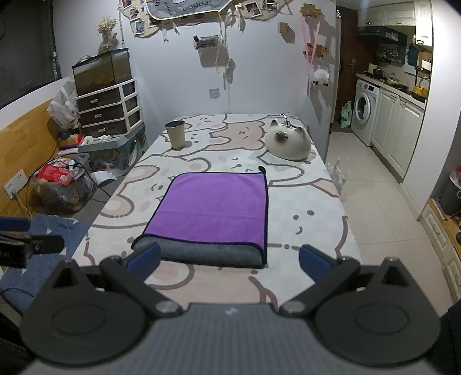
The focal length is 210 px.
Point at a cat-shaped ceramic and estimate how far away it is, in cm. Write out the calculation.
Pixel: (288, 142)
Edges: (265, 135), (311, 147)
Apparent size = sqrt((311 - 265)**2 + (147 - 135)**2) = 48 px
True size ~ 17.4 cm
Depth = focal length * true size / apparent size = 210 * 17.4 / 48 = 76.1 cm
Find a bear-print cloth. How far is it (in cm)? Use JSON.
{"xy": [306, 211], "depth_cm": 53.7}
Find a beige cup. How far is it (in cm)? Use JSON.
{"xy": [175, 128], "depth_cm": 78.6}
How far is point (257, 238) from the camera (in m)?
0.474
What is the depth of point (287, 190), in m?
0.608
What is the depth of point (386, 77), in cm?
203.4
